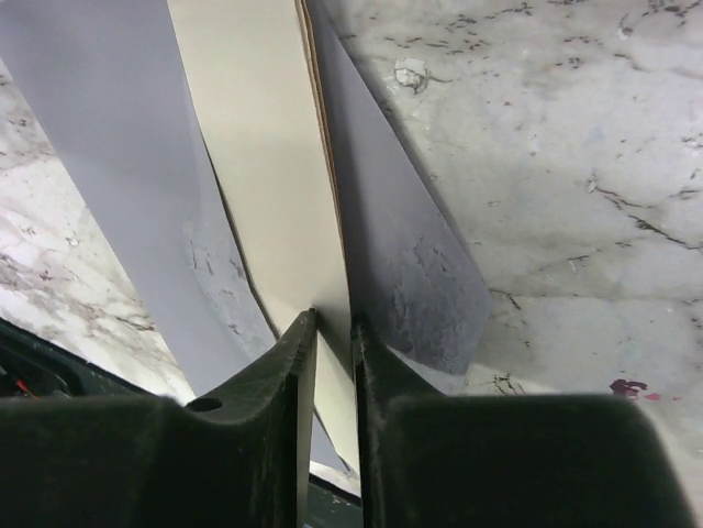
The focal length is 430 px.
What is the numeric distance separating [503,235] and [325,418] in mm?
118

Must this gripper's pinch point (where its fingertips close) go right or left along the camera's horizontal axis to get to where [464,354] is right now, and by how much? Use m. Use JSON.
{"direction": "right", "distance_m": 0.042}

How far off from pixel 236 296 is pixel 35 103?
0.109 m

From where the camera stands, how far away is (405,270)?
0.431 feet

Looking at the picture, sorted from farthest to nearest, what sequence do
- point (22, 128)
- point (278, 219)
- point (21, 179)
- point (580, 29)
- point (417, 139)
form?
1. point (21, 179)
2. point (22, 128)
3. point (278, 219)
4. point (417, 139)
5. point (580, 29)

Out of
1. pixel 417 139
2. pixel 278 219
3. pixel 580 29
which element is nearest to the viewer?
pixel 580 29

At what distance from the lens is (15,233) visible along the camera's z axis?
23.8 centimetres

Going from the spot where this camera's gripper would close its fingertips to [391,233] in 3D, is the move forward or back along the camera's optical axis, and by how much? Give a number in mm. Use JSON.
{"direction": "back", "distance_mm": 22}

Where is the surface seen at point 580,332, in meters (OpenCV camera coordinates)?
(0.063, 0.018, 0.120)

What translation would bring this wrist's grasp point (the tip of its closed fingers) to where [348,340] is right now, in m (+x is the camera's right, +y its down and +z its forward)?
(0.004, 0.006, 0.001)

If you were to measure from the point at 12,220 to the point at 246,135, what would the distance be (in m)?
0.188

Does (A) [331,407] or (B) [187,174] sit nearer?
(B) [187,174]

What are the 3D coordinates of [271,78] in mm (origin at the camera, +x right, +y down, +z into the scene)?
(-22, -49, 111)

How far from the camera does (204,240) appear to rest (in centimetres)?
16.4

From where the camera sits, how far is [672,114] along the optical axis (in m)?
0.084

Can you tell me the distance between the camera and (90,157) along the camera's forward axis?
17.1 cm

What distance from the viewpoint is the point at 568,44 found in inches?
3.36

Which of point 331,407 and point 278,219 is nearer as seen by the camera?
point 278,219

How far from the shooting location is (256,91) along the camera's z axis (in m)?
0.116

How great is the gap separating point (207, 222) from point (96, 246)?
0.088 metres

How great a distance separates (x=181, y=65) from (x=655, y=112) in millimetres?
120

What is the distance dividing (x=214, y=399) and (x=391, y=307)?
0.074 metres

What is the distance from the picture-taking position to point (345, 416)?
180mm

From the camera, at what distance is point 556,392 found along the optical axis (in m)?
0.136

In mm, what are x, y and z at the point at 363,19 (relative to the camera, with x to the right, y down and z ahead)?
(2, -58, 99)

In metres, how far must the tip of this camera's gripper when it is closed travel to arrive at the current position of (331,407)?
0.051
